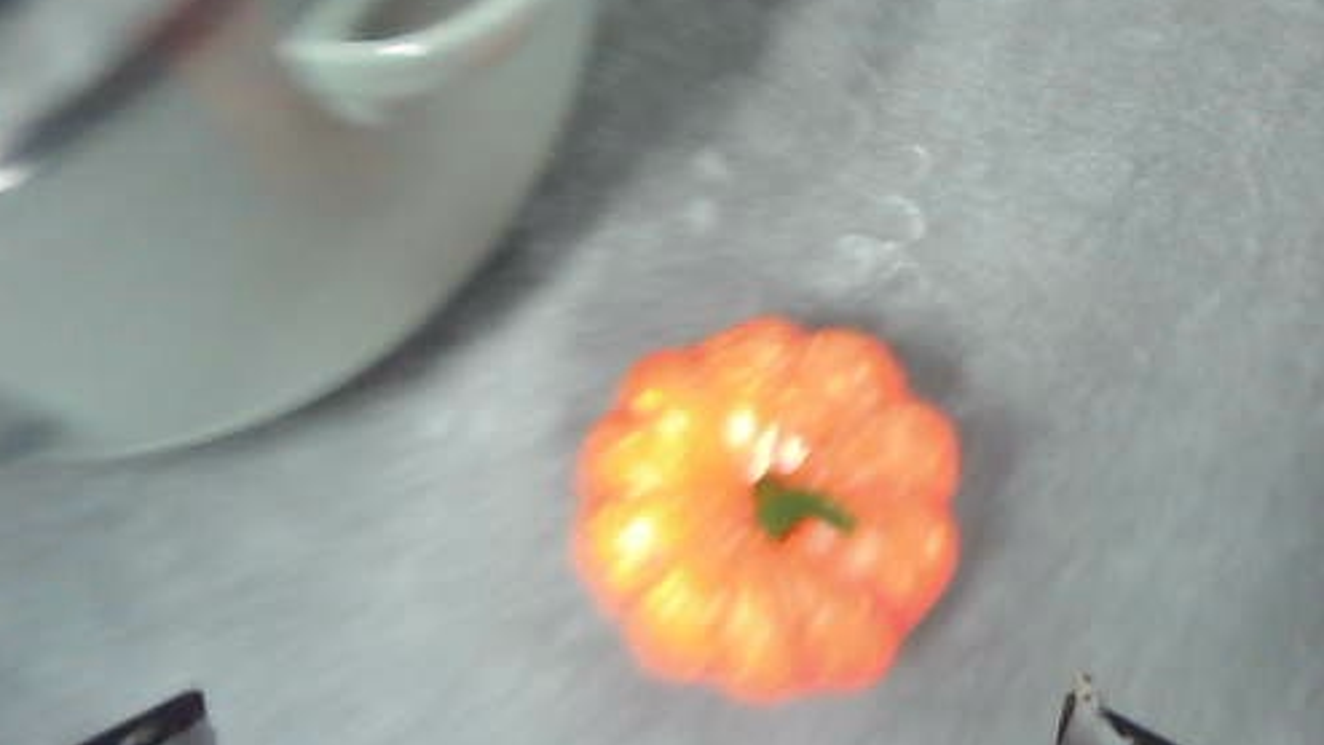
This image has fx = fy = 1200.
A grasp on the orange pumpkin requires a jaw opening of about 8 centimetres.
